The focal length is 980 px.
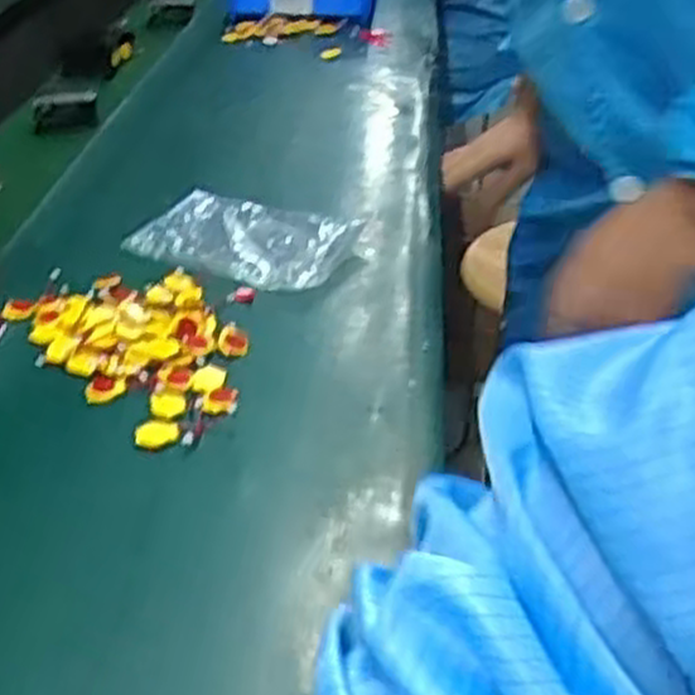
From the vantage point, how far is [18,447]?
58.7 cm

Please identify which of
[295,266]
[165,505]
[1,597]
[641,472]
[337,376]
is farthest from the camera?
[295,266]

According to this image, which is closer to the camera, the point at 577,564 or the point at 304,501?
the point at 577,564

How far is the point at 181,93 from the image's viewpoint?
1.07m

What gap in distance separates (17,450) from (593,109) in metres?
0.49

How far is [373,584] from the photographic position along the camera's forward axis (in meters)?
0.32

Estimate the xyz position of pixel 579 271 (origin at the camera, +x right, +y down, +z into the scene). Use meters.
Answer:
(0.168, -0.056, 0.732)

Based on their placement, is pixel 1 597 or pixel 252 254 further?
pixel 252 254

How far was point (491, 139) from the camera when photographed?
100.7 cm

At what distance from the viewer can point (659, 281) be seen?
0.73 m

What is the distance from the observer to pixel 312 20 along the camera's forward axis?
1.41 metres

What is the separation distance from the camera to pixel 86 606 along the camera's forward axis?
484 millimetres

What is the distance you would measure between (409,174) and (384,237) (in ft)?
0.45

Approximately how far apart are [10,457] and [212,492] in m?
0.13

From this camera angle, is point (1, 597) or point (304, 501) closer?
point (1, 597)

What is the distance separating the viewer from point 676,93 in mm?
677

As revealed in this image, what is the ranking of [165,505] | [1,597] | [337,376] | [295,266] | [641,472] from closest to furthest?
[641,472]
[1,597]
[165,505]
[337,376]
[295,266]

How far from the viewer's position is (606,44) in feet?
2.34

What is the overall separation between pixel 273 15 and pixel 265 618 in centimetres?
110.0

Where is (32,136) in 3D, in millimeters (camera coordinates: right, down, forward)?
(-359, -239, 1070)

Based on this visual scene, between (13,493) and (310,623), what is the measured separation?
7.72 inches

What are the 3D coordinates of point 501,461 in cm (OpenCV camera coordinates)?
(4.6, 3.4, 31.1)

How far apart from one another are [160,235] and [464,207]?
90.0cm
